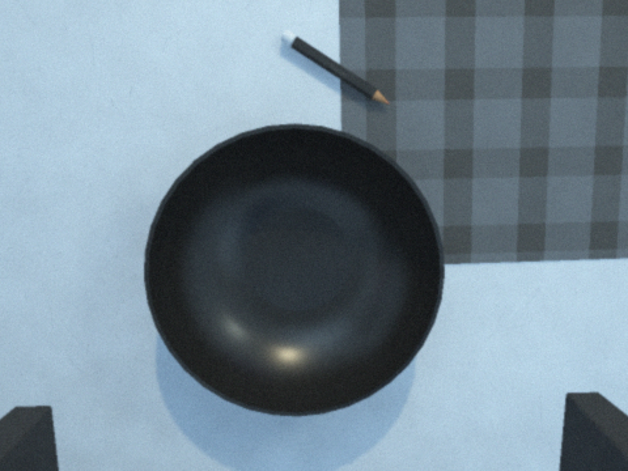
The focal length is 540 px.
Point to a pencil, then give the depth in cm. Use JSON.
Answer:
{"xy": [331, 66], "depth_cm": 37.7}

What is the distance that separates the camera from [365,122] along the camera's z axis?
0.391m

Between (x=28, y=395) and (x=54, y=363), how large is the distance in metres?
0.033

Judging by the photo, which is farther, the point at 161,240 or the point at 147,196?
the point at 147,196

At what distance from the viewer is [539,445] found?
43.4 centimetres

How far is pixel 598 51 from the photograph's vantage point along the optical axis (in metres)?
0.384

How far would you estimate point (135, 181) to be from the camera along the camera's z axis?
397 millimetres

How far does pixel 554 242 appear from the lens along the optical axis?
40.6cm

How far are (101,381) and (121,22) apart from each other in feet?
0.863

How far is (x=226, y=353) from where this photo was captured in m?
0.389

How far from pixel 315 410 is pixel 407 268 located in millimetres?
116

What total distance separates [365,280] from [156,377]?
177mm

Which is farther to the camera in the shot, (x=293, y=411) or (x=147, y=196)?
(x=147, y=196)

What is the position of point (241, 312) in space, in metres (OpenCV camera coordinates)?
(-0.054, 0.057, 0.404)

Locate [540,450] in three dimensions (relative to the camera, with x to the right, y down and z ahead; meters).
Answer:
(0.187, 0.177, 0.434)

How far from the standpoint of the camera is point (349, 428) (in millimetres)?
429

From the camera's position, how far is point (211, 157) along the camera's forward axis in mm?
344

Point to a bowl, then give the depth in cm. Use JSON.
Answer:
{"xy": [293, 270], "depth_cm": 40.4}
